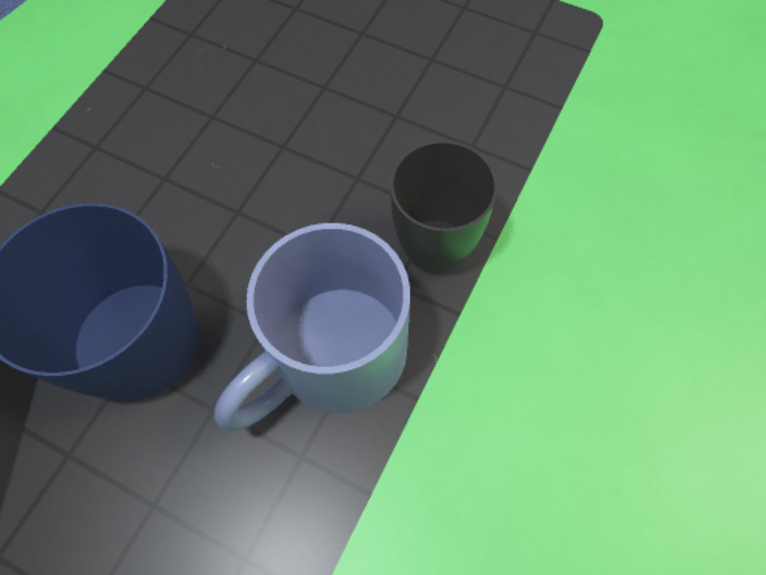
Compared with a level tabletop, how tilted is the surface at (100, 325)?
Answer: 0°
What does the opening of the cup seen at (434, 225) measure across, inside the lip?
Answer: 50 millimeters
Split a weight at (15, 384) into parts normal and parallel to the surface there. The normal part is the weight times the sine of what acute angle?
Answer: 0°
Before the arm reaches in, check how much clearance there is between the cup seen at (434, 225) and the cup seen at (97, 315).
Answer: 110 millimeters
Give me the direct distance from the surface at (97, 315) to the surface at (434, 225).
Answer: 200 millimeters
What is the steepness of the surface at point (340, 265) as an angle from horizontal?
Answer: 90°
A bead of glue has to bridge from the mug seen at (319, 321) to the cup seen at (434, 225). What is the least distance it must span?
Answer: 20 millimeters
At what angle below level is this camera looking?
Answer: 66°
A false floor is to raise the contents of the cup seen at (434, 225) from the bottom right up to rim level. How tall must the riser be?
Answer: 64 millimeters
